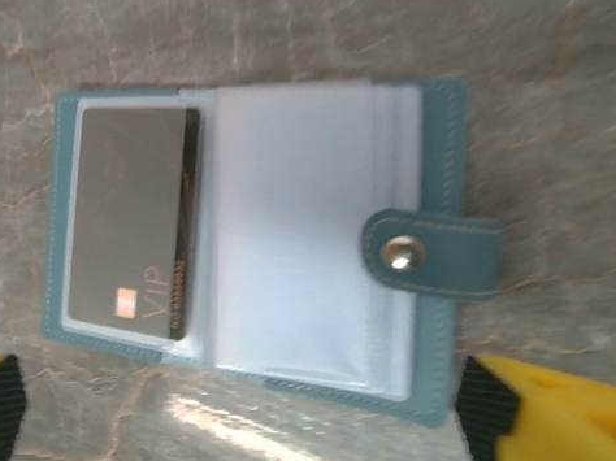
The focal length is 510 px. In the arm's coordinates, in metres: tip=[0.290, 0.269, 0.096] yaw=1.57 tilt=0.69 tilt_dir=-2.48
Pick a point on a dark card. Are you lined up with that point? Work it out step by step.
Dark card: pixel (133, 221)
Going straight down, the gripper lands at: (345, 316)
Gap right in the image ≈ -0.080 m
Gap up in the image ≈ 0.030 m
Image right, in the arm's axes = (cos(yaw), sin(yaw)) = (cos(1.57), sin(1.57)) = (0.001, 1.000)
Image up, in the arm's axes = (-sin(yaw), cos(yaw)) = (-1.000, 0.001)
Move = gap right × image right + gap up × image up = -0.080 × (0.001, 1.000) + 0.030 × (-1.000, 0.001) = (-0.030, -0.080) m
New position = tip + move = (0.290, 0.269) + (-0.030, -0.080) = (0.260, 0.189) m
Distance to move = √((-0.030)² + (-0.080)²) = 0.085 m
Lined up (within 0.02 m)? 0.085 ≥ 0.02, so no
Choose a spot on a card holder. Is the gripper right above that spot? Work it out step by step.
Card holder: pixel (259, 244)
Going straight down, the gripper lands at: (345, 316)
Gap right in the image ≈ -0.028 m
Gap up in the image ≈ 0.022 m
Image right, in the arm's axes = (cos(yaw), sin(yaw)) = (cos(1.57), sin(1.57)) = (0.001, 1.000)
Image up, in the arm's axes = (-sin(yaw), cos(yaw)) = (-1.000, 0.001)
Move = gap right × image right + gap up × image up = -0.028 × (0.001, 1.000) + 0.022 × (-1.000, 0.001) = (-0.022, -0.028) m
New position = tip + move = (0.290, 0.269) + (-0.022, -0.028) = (0.268, 0.241) m
Distance to move = √((-0.022)² + (-0.028)²) = 0.036 m
Lined up (within 0.02 m)? 0.036 ≥ 0.02, so no
